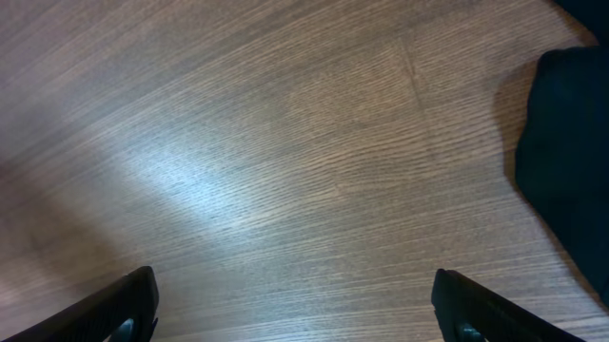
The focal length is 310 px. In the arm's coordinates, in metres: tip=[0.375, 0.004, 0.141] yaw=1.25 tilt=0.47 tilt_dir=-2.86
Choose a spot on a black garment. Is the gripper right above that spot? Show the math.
Black garment: pixel (563, 145)
Where the gripper would land: (356, 207)
Gap right in the image ≈ 0.128 m
Gap up in the image ≈ 0.046 m
Image right, in the arm's axes = (cos(yaw), sin(yaw)) = (cos(1.25), sin(1.25)) = (0.315, 0.949)
Image up, in the arm's axes = (-sin(yaw), cos(yaw)) = (-0.949, 0.315)
Move = gap right × image right + gap up × image up = 0.128 × (0.315, 0.949) + 0.046 × (-0.949, 0.315) = (-0.003, 0.136) m
Target = tip + move = (0.375, 0.004) + (-0.003, 0.136) = (0.372, 0.140) m
Distance to move = √((-0.003)² + 0.136²) = 0.136 m
Lined up (within 0.02 m)? 0.136 ≥ 0.02, so no
